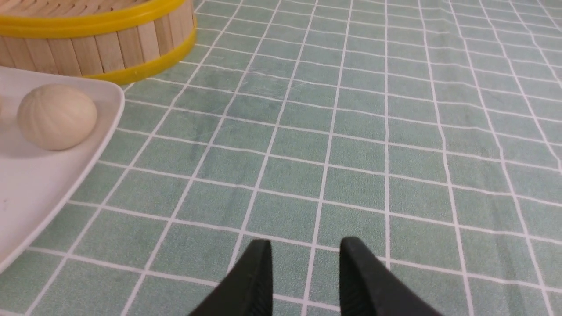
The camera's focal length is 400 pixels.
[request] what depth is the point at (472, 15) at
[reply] Somewhere near 0.565 m.
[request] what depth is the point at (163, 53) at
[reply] Somewhere near 0.393 m.
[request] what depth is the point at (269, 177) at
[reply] Somewhere near 0.306 m.
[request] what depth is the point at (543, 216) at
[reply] Somewhere near 0.296 m.
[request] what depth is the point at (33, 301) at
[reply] Somewhere near 0.222 m.
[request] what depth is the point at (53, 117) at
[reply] Somewhere near 0.278 m.
